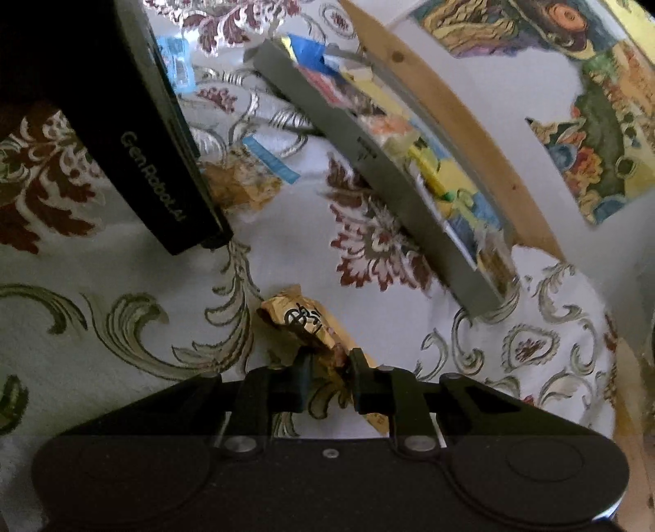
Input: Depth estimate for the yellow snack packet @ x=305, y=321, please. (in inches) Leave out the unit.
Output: 5.5
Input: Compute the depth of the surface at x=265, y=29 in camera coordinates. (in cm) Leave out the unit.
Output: 26.5
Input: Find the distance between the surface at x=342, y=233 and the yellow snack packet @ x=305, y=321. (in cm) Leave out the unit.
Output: 9.6
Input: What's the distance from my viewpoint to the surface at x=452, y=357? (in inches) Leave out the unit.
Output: 9.2
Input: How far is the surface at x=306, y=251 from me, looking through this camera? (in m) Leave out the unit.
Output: 0.206
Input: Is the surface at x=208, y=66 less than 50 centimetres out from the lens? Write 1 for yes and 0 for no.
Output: 1
